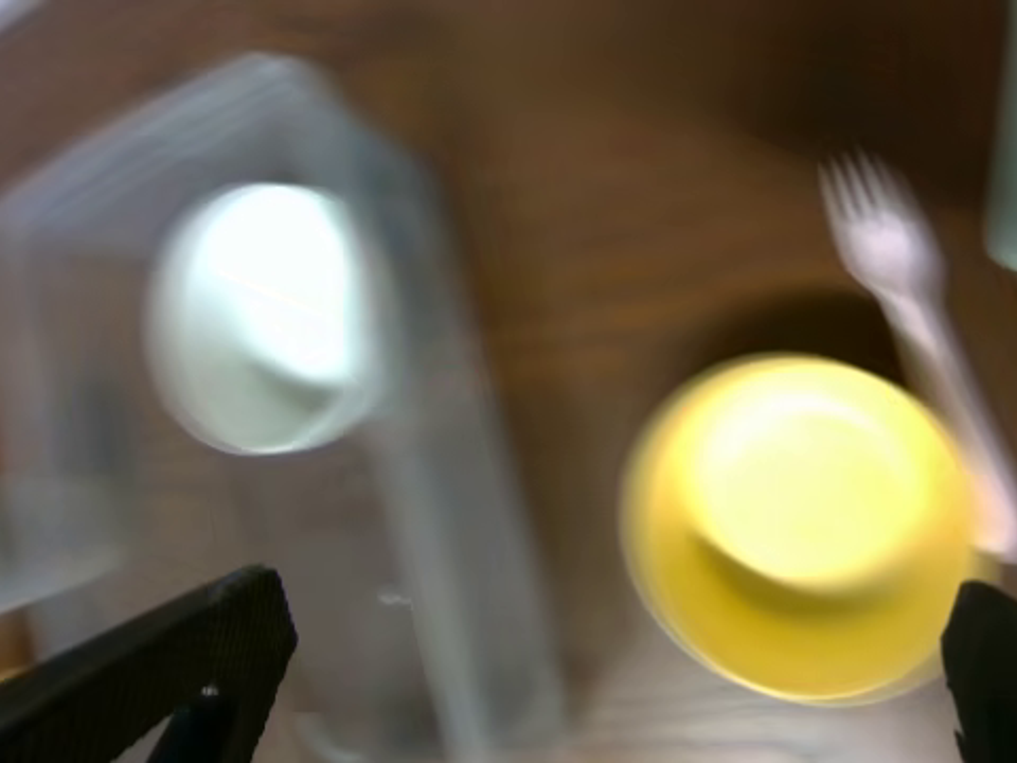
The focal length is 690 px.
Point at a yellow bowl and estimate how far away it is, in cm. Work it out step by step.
Pixel: (799, 552)
Opposite edges: (731, 678), (870, 374)
Size in the image = sqrt((870 - 731)^2 + (678 - 374)^2) = 334 px
True size ≈ 12.5 cm
Distance = focal length * true size / size in the image = 690 * 12.5 / 334 = 25.8 cm
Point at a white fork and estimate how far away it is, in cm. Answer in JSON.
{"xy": [880, 229], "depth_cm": 27.2}
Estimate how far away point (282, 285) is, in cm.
31.8
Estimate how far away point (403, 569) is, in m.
0.34
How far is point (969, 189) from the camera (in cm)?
26.3
